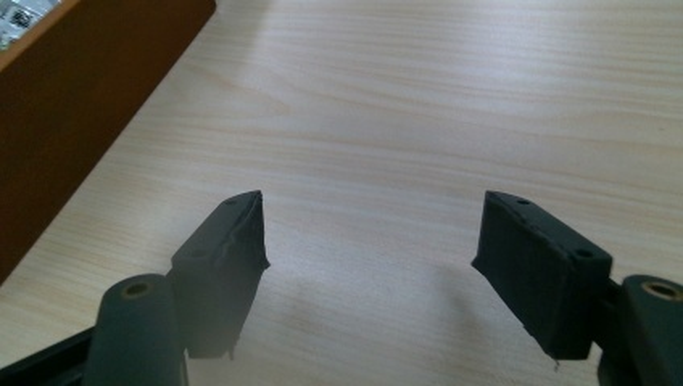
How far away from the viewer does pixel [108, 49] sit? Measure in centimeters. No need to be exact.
15 centimeters

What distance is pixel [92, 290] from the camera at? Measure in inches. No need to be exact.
5 inches

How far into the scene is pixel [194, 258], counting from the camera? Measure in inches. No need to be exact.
3 inches

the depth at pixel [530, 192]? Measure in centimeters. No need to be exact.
14 centimeters

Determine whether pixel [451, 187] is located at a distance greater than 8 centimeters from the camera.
Yep

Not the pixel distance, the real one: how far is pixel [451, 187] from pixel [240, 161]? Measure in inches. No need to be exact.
4 inches

